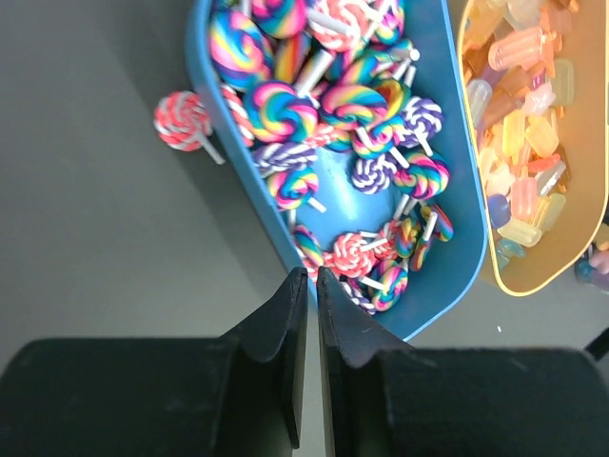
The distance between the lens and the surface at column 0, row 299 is 152mm.
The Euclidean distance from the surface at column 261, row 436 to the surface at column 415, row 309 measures 168mm.
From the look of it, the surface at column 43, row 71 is 135mm from the camera.
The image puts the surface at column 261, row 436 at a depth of 58mm.
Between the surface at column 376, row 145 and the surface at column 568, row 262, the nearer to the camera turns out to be the surface at column 376, row 145.
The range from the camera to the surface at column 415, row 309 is 210mm.
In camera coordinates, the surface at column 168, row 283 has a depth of 180mm.
